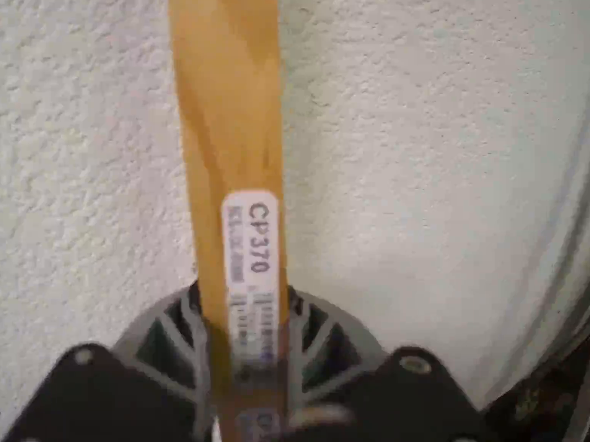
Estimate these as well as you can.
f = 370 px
Give me the depth of the white label seen at (x=251, y=233). I need it in centimetres. Answer: 7.7
I'd like to know the width of the white label seen at (x=251, y=233). I need it in centimetres. Answer: 1.1
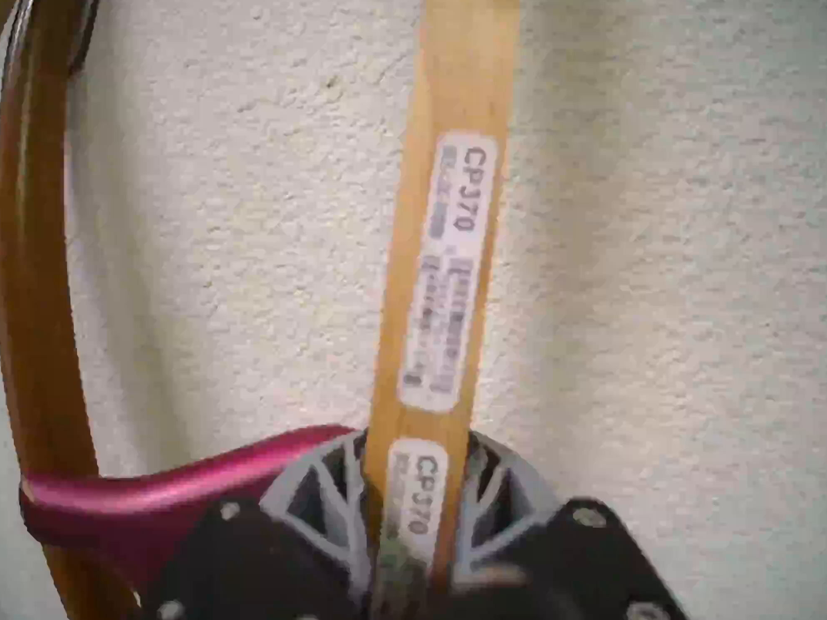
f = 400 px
Give me the depth of the white label seen at (x=463, y=177). I need it in centimetres. Answer: 7.3
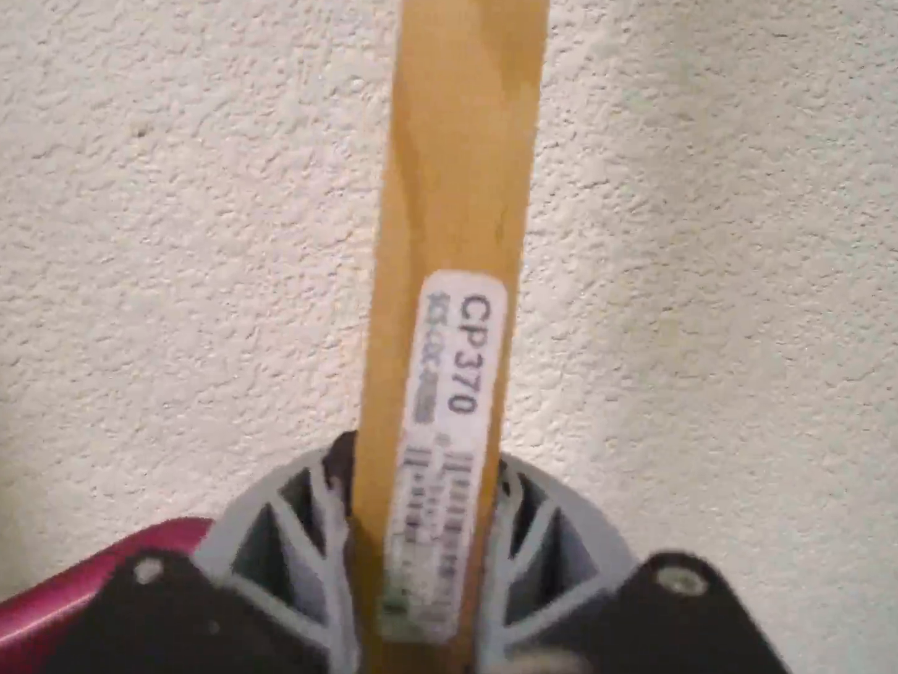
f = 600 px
Give me the depth of the white label seen at (x=462, y=309). I need it in centimetres. Answer: 8.0
